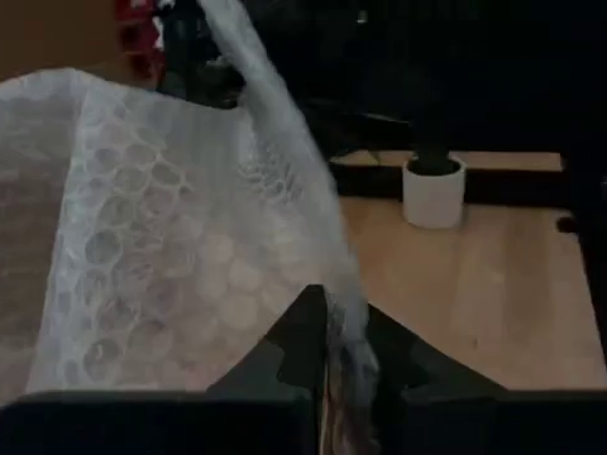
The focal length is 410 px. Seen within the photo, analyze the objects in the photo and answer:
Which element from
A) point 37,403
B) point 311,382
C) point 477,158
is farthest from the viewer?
point 477,158

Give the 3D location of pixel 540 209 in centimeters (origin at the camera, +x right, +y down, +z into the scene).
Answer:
(31.5, -2.4, 55.2)

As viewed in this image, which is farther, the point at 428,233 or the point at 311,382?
the point at 428,233

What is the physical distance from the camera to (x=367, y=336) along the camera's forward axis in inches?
2.95

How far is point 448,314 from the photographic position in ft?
1.344

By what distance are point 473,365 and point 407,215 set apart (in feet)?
0.822

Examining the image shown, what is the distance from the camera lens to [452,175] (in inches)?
20.06

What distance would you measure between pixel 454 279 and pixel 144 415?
458 mm

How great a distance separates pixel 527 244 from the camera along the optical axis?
0.491 meters

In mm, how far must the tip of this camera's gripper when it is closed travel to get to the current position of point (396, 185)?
537

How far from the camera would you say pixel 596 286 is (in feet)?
1.360

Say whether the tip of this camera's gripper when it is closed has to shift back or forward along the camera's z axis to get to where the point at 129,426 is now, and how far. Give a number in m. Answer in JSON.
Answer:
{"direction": "back", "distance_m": 0.076}

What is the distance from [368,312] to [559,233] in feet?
1.677

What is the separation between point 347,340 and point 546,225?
0.526 meters

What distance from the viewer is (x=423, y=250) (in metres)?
0.508

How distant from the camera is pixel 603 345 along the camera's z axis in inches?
13.87

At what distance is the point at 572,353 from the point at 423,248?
196 mm

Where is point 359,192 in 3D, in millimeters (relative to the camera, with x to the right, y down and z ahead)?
(88, -54, 648)

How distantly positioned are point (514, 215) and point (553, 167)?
0.543ft

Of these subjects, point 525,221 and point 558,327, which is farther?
point 525,221

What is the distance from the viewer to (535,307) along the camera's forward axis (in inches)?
15.80

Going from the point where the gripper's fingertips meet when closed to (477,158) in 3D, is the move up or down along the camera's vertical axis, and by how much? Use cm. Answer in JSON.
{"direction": "up", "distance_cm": 13.8}

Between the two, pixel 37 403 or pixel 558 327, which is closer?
pixel 37 403

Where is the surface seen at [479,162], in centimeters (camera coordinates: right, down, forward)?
(29.2, -10.8, 68.8)

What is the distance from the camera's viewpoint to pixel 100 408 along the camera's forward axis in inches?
1.31

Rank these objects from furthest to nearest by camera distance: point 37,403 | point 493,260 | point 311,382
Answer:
point 493,260 → point 311,382 → point 37,403

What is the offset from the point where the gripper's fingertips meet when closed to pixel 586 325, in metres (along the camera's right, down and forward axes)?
(0.250, 0.069, 0.266)
